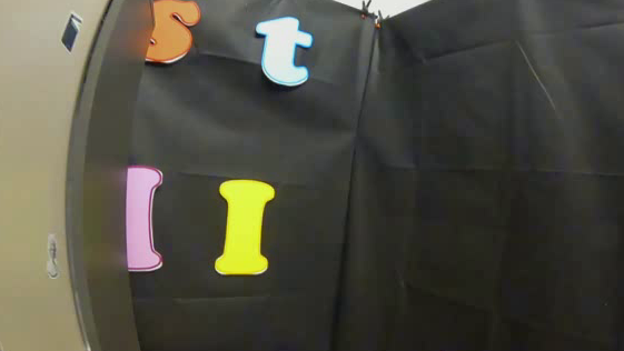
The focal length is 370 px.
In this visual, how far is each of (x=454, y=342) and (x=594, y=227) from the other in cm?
45.3

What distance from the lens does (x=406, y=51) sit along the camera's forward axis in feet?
3.484

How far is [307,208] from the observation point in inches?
41.80

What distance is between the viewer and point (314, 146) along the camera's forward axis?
42.53 inches

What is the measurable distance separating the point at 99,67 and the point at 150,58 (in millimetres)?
598

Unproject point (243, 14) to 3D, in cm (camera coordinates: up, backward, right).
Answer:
(57.0, -99.9, -22.7)

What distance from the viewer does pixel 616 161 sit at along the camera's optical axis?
1.599 ft

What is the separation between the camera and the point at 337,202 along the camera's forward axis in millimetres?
1103

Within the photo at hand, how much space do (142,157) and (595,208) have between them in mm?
1045

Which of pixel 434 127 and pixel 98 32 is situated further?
pixel 434 127

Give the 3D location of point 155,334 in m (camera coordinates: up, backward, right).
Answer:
(-0.489, -0.839, -0.457)

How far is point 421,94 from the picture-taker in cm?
97.8

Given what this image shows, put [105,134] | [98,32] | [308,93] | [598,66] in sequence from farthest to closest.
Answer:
[308,93], [598,66], [105,134], [98,32]

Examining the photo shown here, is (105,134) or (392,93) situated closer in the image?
(105,134)

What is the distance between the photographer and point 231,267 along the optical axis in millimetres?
957

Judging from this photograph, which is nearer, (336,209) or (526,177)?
(526,177)

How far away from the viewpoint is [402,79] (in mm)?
1060

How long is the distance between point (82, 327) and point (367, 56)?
1.205m

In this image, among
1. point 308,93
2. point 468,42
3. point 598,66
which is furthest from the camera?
point 308,93

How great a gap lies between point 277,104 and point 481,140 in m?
0.584

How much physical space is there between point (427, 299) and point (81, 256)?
0.781m

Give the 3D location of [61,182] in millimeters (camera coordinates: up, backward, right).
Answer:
(-1, -313, -269)

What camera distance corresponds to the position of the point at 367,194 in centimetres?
109.8
